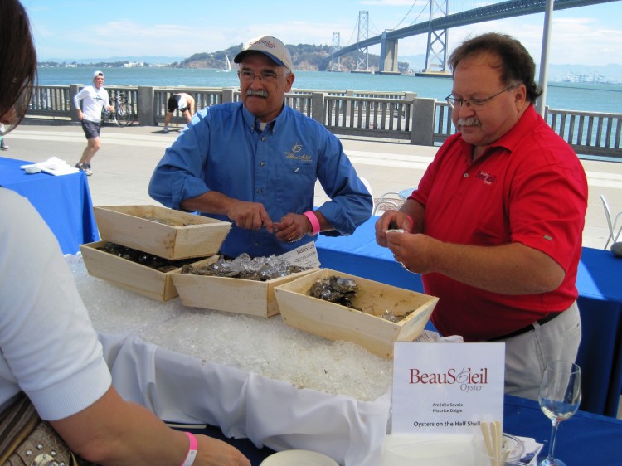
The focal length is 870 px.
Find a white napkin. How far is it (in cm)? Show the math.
Location: (51, 167)
Opposite edges: (20, 167), (79, 170)
Size in the image = √((79 - 20)² + (170 - 167)²) = 59 px
Actual size ≈ 31.4 cm
Distance = focal length · actual size / size in the image = 870 · 31.4 / 59 = 463.0 cm
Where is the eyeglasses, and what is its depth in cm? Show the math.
Location: (473, 101)
Opposite edges: (449, 104), (514, 86)
Size in the image = √((514 - 449)² + (104 - 86)²) = 67 px
Actual size ≈ 17.9 cm
Distance = focal length · actual size / size in the image = 870 · 17.9 / 67 = 232.4 cm
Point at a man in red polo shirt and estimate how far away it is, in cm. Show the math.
Location: (498, 217)
Opposite edges: (483, 36), (512, 394)
Size in the image = √((512 - 483)² + (394 - 36)²) = 359 px
Actual size ≈ 94.1 cm
Distance = focal length · actual size / size in the image = 870 · 94.1 / 359 = 228.0 cm
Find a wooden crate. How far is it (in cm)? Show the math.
Location: (354, 318)
Opposite edges: (278, 302), (427, 320)
Size in the image = √((427 - 278)² + (320 - 302)²) = 150 px
Actual size ≈ 36.0 cm
Distance = focal length · actual size / size in the image = 870 · 36.0 / 150 = 208.8 cm
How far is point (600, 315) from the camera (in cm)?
302.6
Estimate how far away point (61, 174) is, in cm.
456.6
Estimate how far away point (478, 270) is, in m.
2.12
